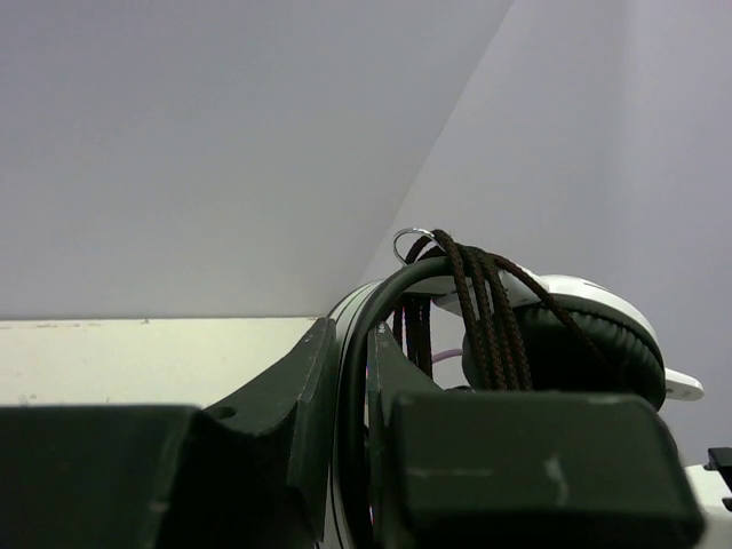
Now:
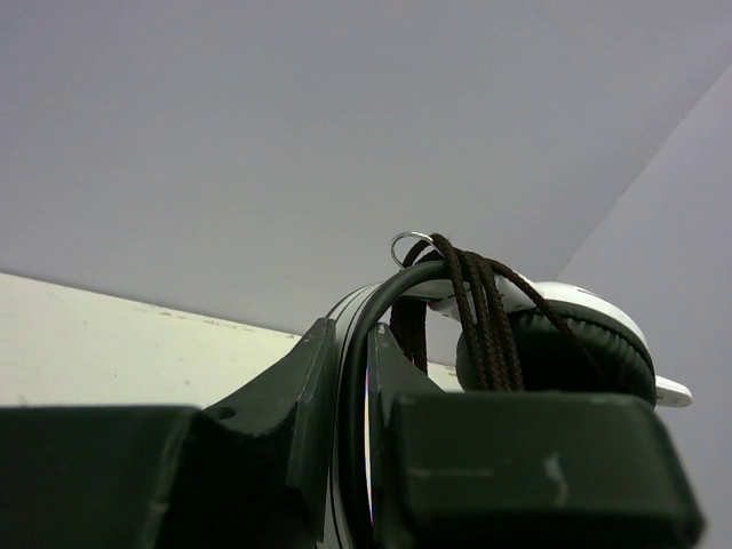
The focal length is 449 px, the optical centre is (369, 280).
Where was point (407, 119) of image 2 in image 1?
[228, 78]
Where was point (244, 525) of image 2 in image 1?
on the gripper
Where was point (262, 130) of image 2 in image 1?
[61, 102]
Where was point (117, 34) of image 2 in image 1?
out of view
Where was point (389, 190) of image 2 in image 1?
[222, 154]
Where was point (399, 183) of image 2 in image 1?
[231, 146]
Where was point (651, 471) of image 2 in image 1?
on the gripper
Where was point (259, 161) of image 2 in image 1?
[65, 138]
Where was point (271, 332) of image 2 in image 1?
[121, 321]
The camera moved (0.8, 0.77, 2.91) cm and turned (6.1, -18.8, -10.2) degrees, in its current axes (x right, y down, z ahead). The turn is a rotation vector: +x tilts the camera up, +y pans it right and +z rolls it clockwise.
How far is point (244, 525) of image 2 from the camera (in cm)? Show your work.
Match in image 1: it moves with the camera, so can't triangulate
Depth by eye ≈ 5.4 cm
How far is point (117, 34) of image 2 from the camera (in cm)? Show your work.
Match in image 1: out of view, so can't triangulate
Depth by eye ≈ 53.1 cm
